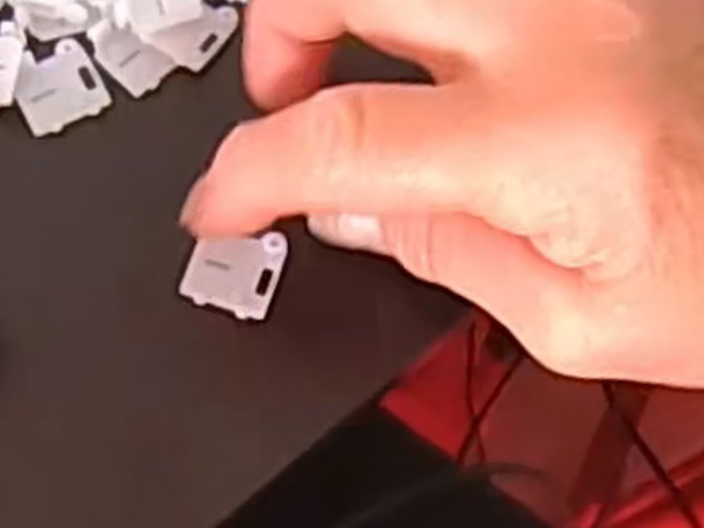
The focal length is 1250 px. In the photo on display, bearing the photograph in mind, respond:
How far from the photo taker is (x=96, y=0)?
0.982 feet

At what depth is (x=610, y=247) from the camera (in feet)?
0.72

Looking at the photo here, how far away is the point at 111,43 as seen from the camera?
301 mm

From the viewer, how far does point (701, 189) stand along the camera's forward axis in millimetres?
220

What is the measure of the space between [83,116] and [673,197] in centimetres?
14.4

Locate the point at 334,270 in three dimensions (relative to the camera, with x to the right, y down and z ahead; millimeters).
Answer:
(-4, 1, 286)

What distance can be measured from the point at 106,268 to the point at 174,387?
3.2 centimetres

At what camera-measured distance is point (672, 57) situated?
224mm

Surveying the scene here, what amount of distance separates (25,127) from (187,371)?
0.07 meters

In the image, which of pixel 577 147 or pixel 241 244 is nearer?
pixel 577 147

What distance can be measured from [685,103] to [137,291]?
12.6 cm

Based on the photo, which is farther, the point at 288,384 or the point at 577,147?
the point at 288,384

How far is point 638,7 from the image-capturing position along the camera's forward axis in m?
0.22

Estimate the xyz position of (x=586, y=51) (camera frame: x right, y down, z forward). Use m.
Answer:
(0.040, -0.036, 0.215)

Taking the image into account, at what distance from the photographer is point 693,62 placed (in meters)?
0.23

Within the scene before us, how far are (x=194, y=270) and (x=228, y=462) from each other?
0.145 feet

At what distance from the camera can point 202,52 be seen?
299 millimetres

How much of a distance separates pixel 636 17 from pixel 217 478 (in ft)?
0.42

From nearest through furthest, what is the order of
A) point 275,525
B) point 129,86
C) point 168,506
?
point 168,506, point 129,86, point 275,525

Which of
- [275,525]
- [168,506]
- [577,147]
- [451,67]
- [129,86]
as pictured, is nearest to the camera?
[577,147]

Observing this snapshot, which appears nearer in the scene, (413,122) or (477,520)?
(413,122)

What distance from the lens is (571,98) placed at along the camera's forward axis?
212mm

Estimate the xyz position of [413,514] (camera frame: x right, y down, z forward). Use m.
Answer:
(0.024, 0.099, 0.496)
